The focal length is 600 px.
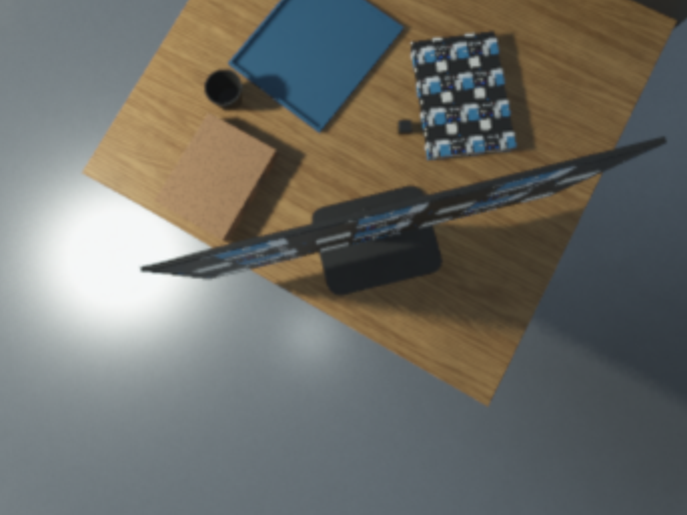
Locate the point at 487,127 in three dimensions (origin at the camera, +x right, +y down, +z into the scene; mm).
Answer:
(270, -249, 1137)

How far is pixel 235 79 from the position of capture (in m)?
1.113

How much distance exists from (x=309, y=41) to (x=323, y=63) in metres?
0.056

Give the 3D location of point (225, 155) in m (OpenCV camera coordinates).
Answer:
(-0.224, -0.195, 1.110)

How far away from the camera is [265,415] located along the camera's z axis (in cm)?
181.9

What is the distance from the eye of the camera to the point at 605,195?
6.111 ft

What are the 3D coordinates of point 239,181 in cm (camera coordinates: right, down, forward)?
(-19.6, -14.5, 110.7)

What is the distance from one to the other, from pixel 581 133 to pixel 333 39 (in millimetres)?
514

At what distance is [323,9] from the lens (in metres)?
1.174

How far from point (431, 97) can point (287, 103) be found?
0.921 feet

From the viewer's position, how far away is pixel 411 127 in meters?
1.141

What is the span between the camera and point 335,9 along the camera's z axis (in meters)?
1.175

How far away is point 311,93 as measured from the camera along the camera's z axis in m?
1.165

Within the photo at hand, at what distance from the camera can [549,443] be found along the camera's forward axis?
5.983ft

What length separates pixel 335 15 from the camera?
117.4 cm
